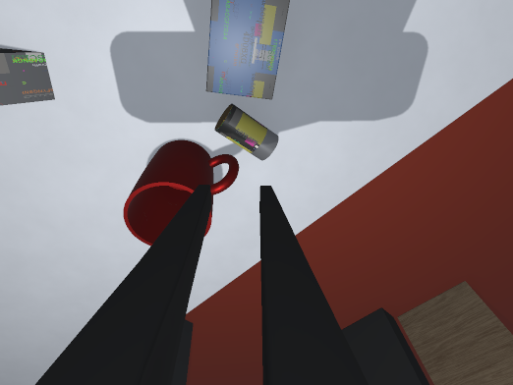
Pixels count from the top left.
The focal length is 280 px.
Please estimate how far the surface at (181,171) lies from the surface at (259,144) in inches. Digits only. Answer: 3.3
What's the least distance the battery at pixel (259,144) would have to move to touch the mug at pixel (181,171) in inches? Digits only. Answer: 0.5
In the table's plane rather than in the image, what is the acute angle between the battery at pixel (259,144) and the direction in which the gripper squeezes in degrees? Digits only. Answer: 36
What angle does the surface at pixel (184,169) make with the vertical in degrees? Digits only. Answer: 1
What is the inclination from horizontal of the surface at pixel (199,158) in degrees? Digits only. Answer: 87
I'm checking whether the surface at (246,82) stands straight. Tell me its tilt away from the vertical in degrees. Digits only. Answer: 90
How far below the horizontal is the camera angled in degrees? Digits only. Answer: 55
